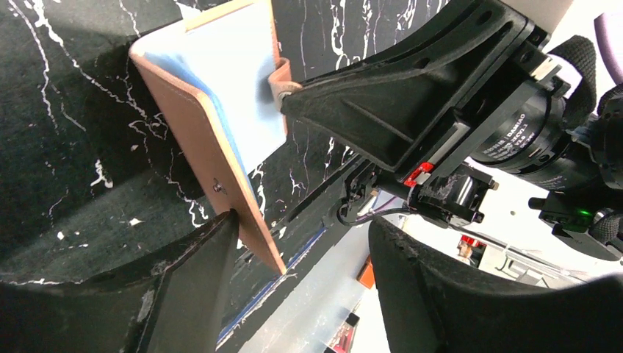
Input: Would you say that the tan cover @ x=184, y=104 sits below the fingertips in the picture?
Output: No.
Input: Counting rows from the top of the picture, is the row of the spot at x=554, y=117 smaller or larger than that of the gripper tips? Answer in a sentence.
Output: The row number is smaller for the spot at x=554, y=117.
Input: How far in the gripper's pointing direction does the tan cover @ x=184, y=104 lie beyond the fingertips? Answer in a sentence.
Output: Only counting the approach direction, the tan cover @ x=184, y=104 is forward of the fingertip plane by 0.5 inches.
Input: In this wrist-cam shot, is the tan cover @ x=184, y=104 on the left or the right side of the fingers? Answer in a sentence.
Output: The tan cover @ x=184, y=104 lies to the gripper's left.
